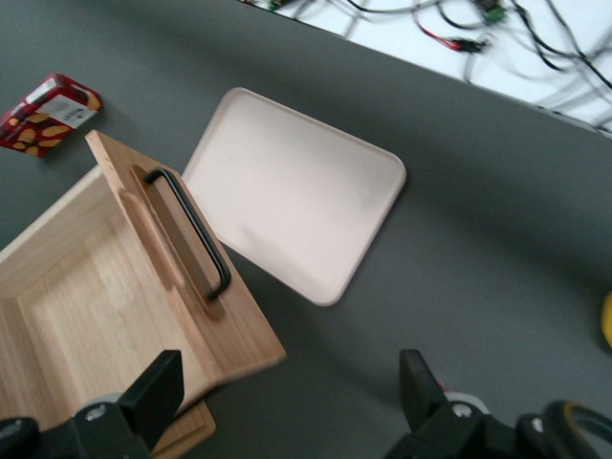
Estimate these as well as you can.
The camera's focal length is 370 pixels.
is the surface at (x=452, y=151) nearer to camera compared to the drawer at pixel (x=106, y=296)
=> No.
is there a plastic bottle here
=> No.
